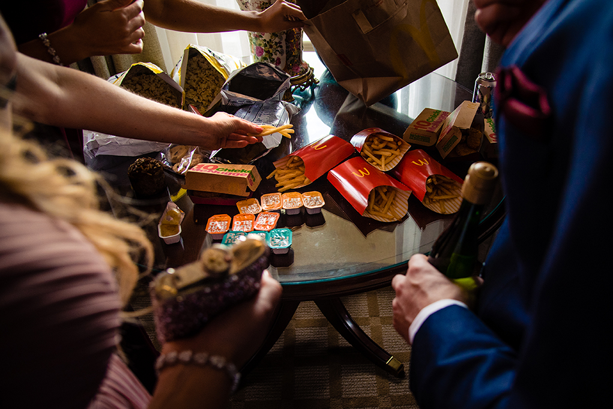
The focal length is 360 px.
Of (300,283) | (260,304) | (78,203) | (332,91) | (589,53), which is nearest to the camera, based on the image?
(589,53)

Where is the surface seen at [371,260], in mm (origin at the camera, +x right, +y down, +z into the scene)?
(182, 157, 1009)

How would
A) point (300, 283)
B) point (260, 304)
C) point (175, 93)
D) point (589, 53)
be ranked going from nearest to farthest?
point (589, 53), point (260, 304), point (300, 283), point (175, 93)

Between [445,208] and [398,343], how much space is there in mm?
912

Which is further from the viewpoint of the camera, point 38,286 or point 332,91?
point 332,91

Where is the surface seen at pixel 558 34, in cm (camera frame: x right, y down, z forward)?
(28, -19, 41)

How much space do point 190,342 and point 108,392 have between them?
200 millimetres

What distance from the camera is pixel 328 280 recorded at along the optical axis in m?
0.98

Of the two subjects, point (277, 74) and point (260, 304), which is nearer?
point (260, 304)

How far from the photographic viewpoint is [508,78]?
449 mm

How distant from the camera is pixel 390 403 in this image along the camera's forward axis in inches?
59.6

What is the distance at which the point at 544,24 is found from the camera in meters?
0.44

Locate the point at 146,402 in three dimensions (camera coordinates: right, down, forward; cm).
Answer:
(-34, 43, 77)

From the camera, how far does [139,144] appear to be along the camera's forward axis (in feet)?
4.48

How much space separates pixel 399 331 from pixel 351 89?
120 centimetres

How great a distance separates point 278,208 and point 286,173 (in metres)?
0.19

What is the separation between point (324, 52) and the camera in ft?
5.12

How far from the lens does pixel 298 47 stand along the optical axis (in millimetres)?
1894

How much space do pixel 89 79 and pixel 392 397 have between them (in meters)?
1.62

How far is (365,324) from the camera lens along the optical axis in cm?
184

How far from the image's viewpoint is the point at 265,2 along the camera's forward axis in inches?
70.6

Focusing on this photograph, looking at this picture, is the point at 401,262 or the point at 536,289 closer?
the point at 536,289

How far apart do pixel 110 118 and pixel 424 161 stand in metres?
1.00
